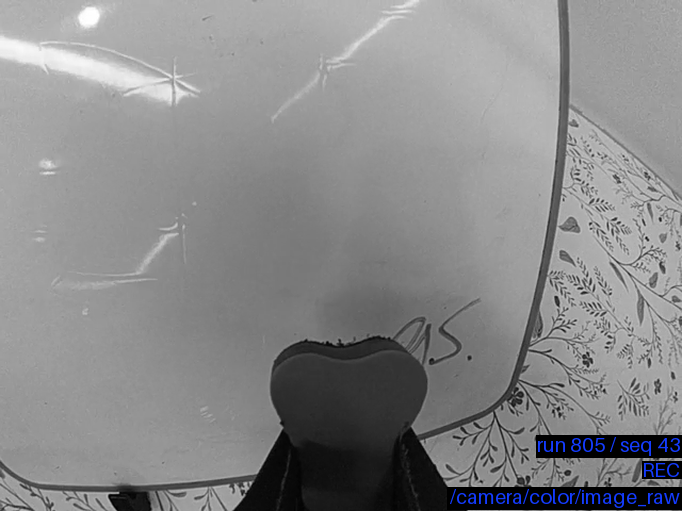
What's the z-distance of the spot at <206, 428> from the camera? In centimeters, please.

~15.7 cm

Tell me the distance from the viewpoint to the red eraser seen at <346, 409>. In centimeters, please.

~8.0 cm

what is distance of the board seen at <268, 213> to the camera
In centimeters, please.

~12.2 cm

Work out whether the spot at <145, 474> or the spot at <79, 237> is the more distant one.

the spot at <145, 474>

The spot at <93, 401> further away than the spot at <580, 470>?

no

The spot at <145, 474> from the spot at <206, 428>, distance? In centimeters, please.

~6.1 cm

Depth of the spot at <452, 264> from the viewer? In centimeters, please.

~15.3 cm

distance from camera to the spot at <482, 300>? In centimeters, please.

~16.8 cm

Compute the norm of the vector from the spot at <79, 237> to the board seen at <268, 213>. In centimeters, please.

~7.0 cm

